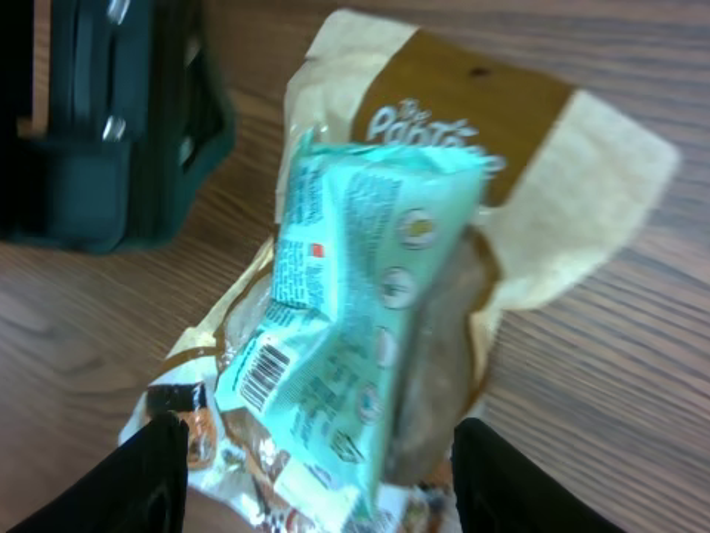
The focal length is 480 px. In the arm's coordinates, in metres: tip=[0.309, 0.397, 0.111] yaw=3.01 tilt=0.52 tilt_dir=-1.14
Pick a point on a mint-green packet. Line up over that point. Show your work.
Mint-green packet: pixel (382, 202)
Where the gripper would land: (397, 365)
Offset right in the image ≈ -0.004 m
Offset up in the image ≈ 0.056 m
Image right, in the arm's axes = (cos(yaw), sin(yaw)) = (cos(3.01), sin(3.01)) = (-0.991, 0.131)
Image up, in the arm's axes = (-sin(yaw), cos(yaw)) = (-0.131, -0.991)
Move = offset right × image right + offset up × image up = -0.004 × (-0.991, 0.131) + 0.056 × (-0.131, -0.991) = (-0.003, -0.056) m
Target = tip + move = (0.309, 0.397) + (-0.003, -0.056) = (0.306, 0.341) m
Distance to move = √((-0.003)² + (-0.056)²) = 0.056 m
Lined up to begin with (within 0.02 m)? 0.056 ≥ 0.02, so no
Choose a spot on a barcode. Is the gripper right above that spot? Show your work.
Barcode: pixel (266, 372)
Where the gripper would land: (397, 365)
Offset right in the image ≈ -0.052 m
Offset up in the image ≈ -0.007 m
Image right, in the arm's axes = (cos(yaw), sin(yaw)) = (cos(3.01), sin(3.01)) = (-0.991, 0.131)
Image up, in the arm's axes = (-sin(yaw), cos(yaw)) = (-0.131, -0.991)
Move = offset right × image right + offset up × image up = -0.052 × (-0.991, 0.131) + (-0.007) × (-0.131, -0.991) = (0.052, 0.000) m
Target = tip + move = (0.309, 0.397) + (0.052, 0.000) = (0.361, 0.397) m
Distance to move = √(0.052² + 0.000²) = 0.052 m
Lined up (within 0.02 m)? 0.052 ≥ 0.02, so no
